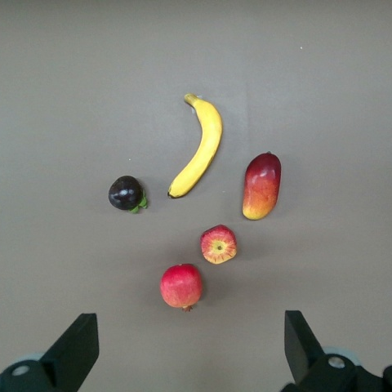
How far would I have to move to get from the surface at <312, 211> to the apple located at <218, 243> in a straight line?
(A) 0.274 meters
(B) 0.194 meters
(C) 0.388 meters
B

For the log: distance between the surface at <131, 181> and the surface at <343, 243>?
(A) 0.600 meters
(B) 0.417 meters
B

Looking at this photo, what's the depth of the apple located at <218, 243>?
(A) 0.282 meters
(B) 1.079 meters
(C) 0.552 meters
C

